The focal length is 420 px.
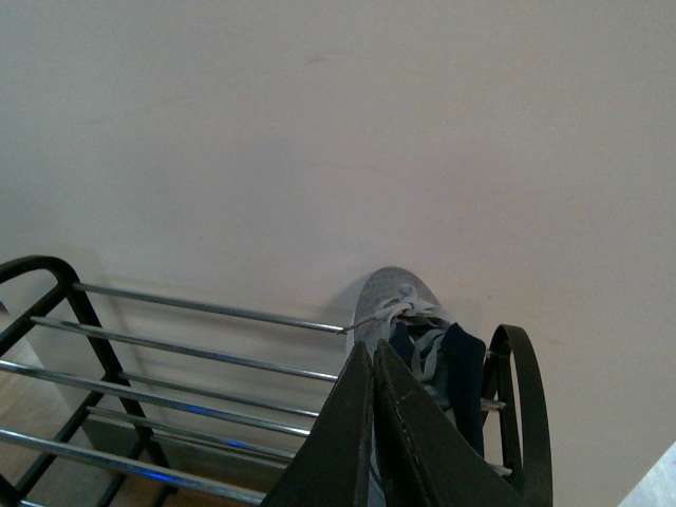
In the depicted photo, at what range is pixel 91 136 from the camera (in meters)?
0.419

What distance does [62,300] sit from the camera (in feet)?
1.638

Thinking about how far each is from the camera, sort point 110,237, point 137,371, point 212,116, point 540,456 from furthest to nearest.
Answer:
point 137,371
point 110,237
point 212,116
point 540,456

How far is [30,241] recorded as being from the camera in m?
0.513

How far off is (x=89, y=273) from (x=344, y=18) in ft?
1.410

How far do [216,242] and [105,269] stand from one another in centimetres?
16.7

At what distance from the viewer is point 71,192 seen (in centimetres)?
46.3

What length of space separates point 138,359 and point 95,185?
0.936 ft

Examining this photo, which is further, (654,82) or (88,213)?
(88,213)

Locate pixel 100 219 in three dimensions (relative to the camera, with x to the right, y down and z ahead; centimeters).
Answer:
(-27.1, -4.5, 47.6)

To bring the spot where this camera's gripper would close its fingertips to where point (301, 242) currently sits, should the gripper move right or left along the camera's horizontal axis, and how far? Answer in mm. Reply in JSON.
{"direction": "left", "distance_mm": 47}

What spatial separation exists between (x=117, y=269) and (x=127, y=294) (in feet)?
0.139

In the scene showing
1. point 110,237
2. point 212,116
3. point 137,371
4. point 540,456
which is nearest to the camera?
point 540,456

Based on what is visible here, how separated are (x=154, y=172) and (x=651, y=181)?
0.460m

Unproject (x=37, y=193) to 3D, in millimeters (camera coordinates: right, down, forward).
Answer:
(-341, -73, 472)

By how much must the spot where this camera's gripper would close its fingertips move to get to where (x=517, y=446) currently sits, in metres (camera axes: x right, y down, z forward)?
(0.128, 0.120, 0.216)

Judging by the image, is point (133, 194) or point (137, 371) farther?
point (137, 371)

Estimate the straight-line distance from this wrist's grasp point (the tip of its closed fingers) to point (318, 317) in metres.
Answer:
0.403

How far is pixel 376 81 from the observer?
343 millimetres

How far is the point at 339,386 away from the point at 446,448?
0.075ft

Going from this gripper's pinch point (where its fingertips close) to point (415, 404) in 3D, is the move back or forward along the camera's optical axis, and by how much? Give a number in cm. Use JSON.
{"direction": "back", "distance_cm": 2.5}

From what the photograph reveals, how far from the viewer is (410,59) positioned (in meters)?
0.330

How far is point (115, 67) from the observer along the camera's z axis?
0.374 metres

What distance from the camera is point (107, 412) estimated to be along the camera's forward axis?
1.887 feet

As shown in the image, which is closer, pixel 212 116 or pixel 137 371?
pixel 212 116

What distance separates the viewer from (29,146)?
438 mm

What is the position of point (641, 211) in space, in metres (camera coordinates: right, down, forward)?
(0.268, -0.041, 0.369)
